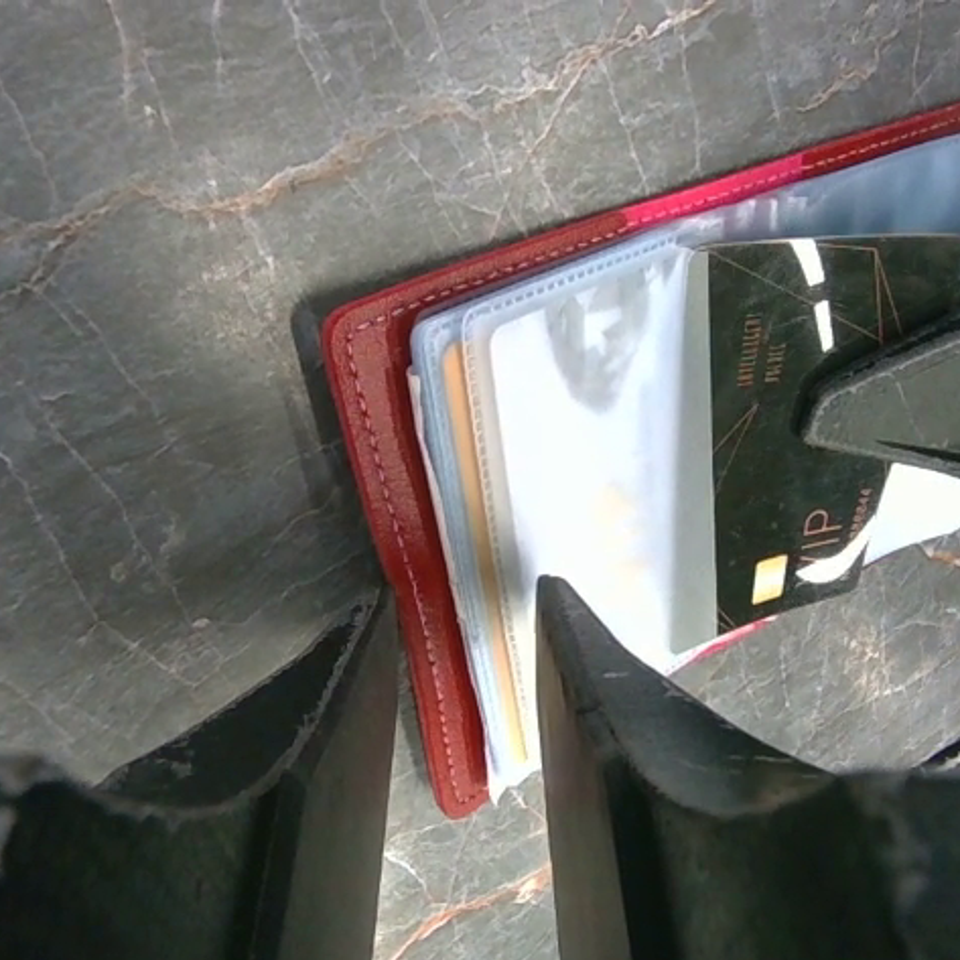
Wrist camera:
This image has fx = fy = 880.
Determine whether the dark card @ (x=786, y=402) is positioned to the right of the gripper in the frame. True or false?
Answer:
true
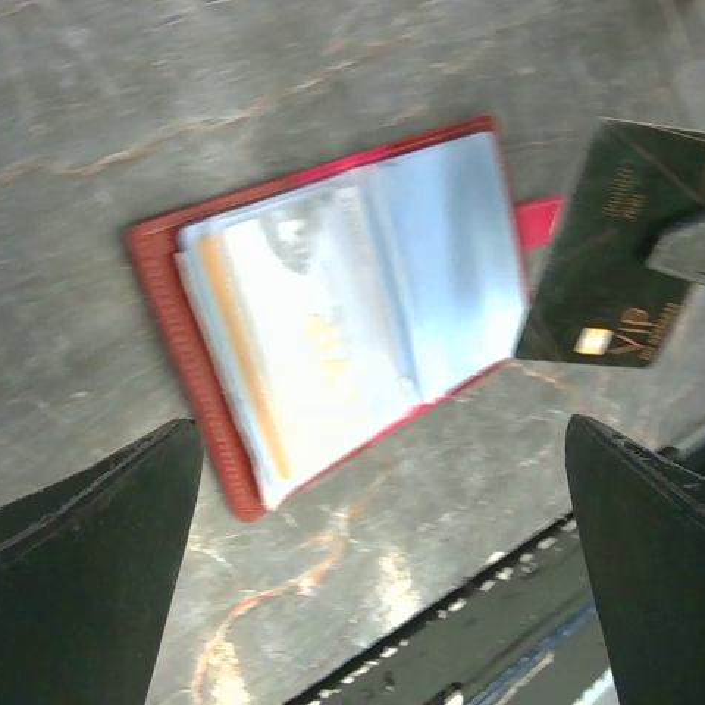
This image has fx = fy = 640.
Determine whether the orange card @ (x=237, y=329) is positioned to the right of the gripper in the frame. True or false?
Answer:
false
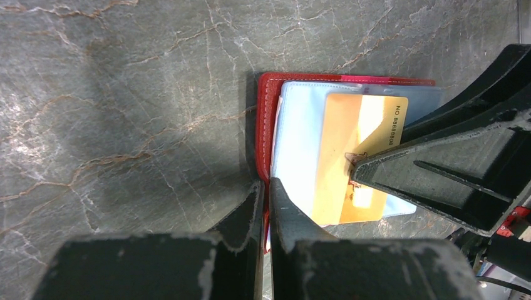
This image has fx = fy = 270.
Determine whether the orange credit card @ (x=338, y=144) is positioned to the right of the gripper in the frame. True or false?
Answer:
true
